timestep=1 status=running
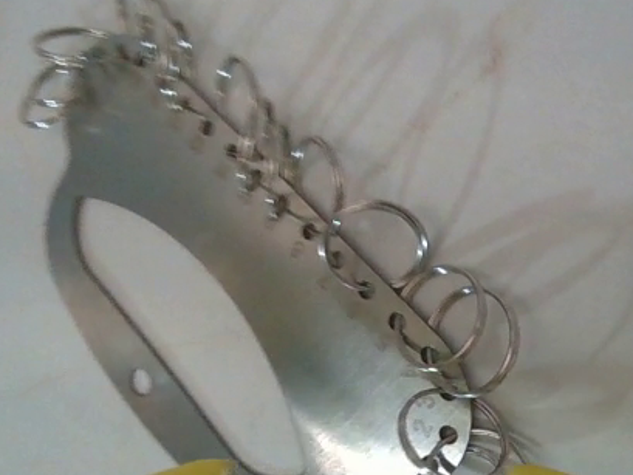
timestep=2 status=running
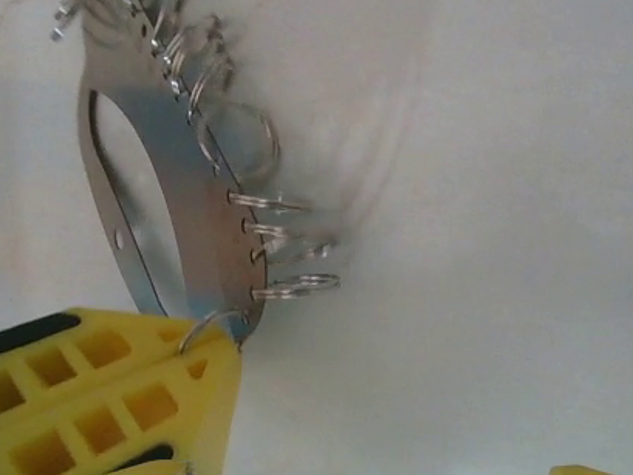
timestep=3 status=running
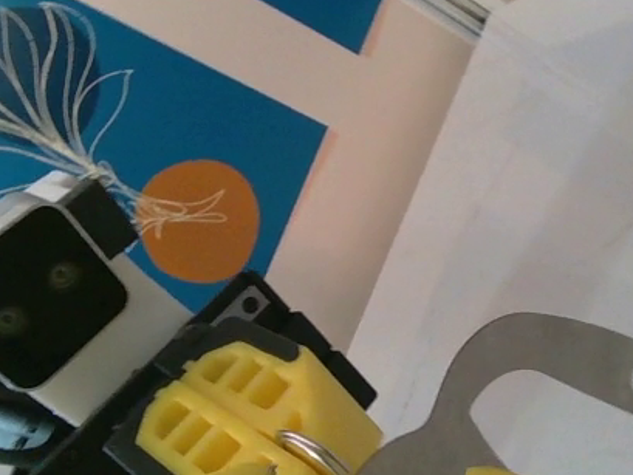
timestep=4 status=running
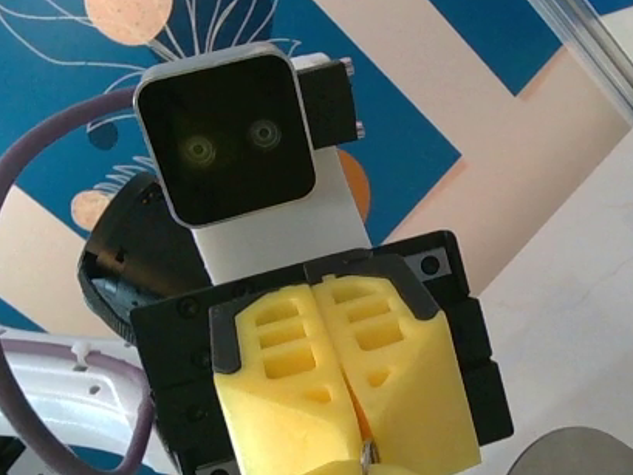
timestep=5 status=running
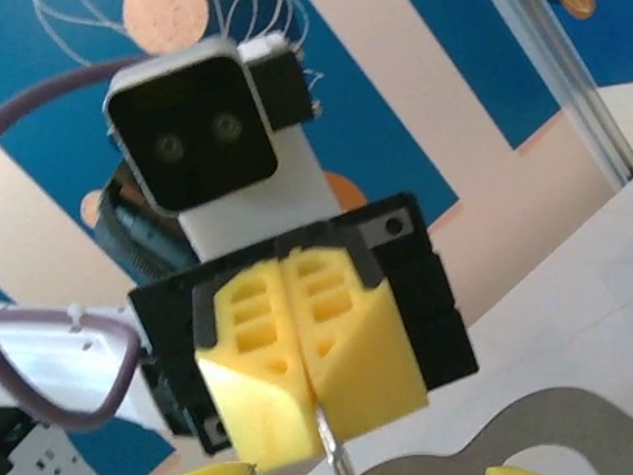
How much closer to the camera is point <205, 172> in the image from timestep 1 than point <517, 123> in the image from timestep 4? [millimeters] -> 667 mm
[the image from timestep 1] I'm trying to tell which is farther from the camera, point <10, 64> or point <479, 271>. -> Point <10, 64>
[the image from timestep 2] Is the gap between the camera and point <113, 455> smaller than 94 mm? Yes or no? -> No
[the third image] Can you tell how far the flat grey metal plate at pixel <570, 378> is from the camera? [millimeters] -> 423 mm
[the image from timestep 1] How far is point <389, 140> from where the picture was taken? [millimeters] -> 138 mm
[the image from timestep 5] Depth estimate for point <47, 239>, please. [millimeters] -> 785 mm
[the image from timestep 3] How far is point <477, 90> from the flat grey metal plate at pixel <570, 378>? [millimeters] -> 450 mm
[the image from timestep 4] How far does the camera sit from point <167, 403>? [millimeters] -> 171 mm
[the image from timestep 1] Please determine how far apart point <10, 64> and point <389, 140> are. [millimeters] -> 139 mm
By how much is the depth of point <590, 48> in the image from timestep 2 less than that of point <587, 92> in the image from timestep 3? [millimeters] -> 433 mm
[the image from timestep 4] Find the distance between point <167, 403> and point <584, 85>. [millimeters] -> 826 mm
